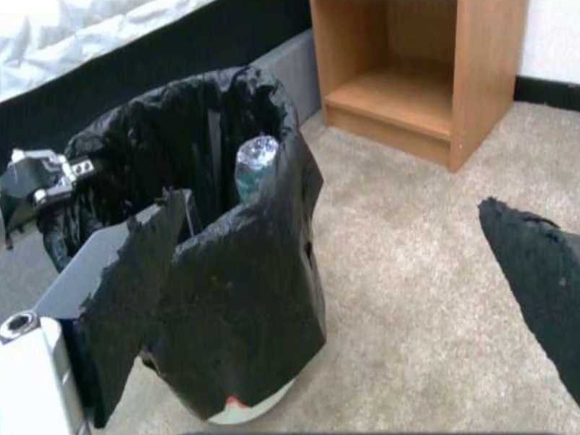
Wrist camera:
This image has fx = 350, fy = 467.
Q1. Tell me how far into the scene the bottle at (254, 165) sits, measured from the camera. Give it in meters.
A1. 0.375

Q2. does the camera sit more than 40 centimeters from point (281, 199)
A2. No

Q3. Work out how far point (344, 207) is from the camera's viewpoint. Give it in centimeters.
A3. 75.7

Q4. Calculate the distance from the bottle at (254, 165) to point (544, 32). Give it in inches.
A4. 31.7

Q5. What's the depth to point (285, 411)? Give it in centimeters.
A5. 49.0

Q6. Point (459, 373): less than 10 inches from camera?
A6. No

